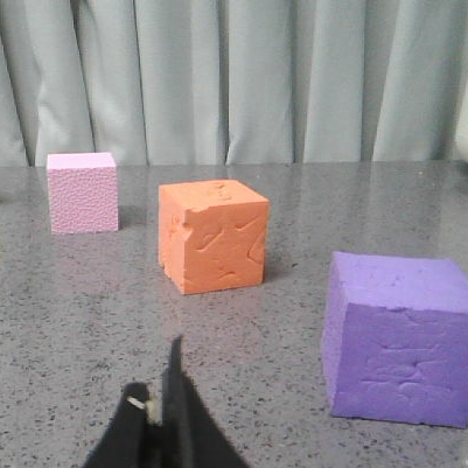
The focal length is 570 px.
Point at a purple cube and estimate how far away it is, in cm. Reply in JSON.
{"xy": [404, 335], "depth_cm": 24.7}
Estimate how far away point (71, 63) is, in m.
0.716
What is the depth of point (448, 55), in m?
0.700
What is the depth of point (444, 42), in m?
0.693
